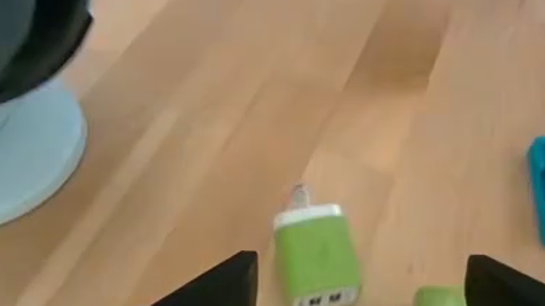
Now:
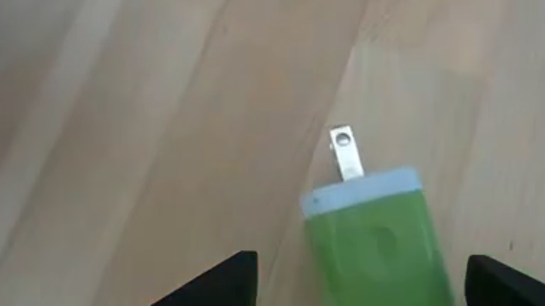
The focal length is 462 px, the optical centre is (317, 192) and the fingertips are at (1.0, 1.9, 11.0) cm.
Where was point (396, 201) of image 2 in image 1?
[329, 221]
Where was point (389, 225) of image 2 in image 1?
[324, 233]
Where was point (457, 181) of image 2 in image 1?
[376, 229]
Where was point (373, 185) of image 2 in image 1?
[315, 211]
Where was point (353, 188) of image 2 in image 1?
[303, 212]
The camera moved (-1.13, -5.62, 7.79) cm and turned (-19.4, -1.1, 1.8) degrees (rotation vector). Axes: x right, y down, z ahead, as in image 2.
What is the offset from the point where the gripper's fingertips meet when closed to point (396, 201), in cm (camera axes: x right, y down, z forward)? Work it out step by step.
Same point in image 1: (329, 221)
Lens distortion: small
With the camera's turn undone = (329, 221) rotated by (19.4, 1.1, -1.8) degrees = (337, 61)
Shift in y = 61 - 201 = -140 px
Pixels from centre = 61 - 192 = -131 px
Depth = (focal length × move down - pixels from centre × move ahead) / shift = (462 × (-5.62) - (-131) × 7.79) / (-140) = (-2596.44 - (-1020.49)) / (-140) = -1575.95 / (-140) = 11.3 cm
Right of the camera = (x - centre x) × depth / focal length = (396 - 317) × 11.3 / 462 = 1.9 cm
Down from the camera = (y - centre y) × depth / focal length = (201 - 192) × 11.3 / 462 = 0.2 cm
From the fingertips = (right, down, depth) - fingertips = (1.9, 0.2, 11.3) - (1.0, 1.9, 11.0) = (0.9, -1.7, 0.3) cm
Would closing now pinch that exact spot? maybe
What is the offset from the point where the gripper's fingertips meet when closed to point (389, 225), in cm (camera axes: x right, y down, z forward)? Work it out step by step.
Same point in image 1: (324, 233)
Lens distortion: small
With the camera's turn undone = (324, 233) rotated by (19.4, 1.1, -1.8) degrees = (332, 74)
Shift in y = 74 - 225 = -151 px
Pixels from centre = 74 - 192 = -118 px
Depth = (focal length × move down - pixels from centre × move ahead) / shift = (462 × (-5.62) - (-118) × 7.79) / (-151) = (-2596.44 - (-919.22)) / (-151) = -1677.22 / (-151) = 11.1 cm
Right of the camera = (x - centre x) × depth / focal length = (389 - 317) × 11.1 / 462 = 1.7 cm
Down from the camera = (y - centre y) × depth / focal length = (225 - 192) × 11.1 / 462 = 0.8 cm
From the fingertips = (right, down, depth) - fingertips = (1.7, 0.8, 11.1) - (1.0, 1.9, 11.0) = (0.7, -1.1, 0.1) cm
Would closing now pinch that exact spot? maybe
